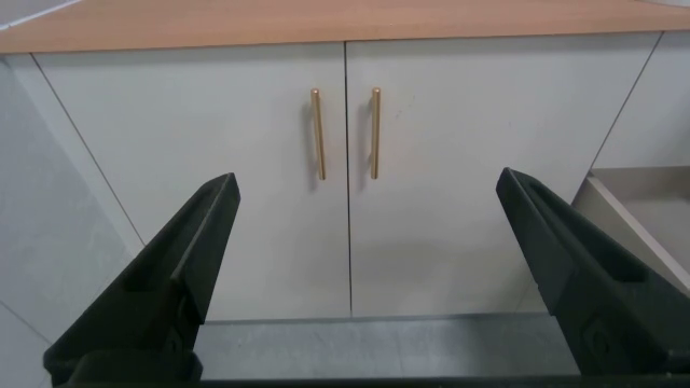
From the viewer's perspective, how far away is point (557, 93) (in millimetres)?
465

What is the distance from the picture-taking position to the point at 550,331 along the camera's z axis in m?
0.896

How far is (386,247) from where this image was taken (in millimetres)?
662

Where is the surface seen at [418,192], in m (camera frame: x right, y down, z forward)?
(0.126, -0.011, 0.573)

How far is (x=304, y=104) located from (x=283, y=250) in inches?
11.90

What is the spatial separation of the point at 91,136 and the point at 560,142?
0.687m

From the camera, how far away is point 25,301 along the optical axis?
0.470m

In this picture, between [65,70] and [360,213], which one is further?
[360,213]

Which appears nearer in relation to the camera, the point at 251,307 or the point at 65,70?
the point at 65,70

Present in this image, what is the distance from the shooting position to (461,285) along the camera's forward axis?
0.754m

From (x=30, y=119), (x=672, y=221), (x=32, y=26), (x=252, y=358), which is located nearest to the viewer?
(x=32, y=26)

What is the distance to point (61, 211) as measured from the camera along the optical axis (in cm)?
51.7

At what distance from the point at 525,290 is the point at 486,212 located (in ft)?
0.957

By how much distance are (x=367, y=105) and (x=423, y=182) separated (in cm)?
16.7

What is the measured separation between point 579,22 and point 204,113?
47.6cm

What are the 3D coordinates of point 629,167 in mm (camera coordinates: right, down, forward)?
(468, -52, 555)

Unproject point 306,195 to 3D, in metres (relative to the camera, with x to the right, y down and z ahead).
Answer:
(-0.058, -0.006, 0.569)

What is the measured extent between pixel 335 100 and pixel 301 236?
0.890 ft

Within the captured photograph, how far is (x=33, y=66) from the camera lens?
42.4 cm

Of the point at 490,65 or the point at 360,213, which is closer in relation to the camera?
the point at 490,65

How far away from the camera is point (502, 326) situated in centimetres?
91.2

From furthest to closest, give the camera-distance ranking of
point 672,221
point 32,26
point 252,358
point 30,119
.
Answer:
point 252,358, point 672,221, point 30,119, point 32,26

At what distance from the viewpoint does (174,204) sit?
575mm
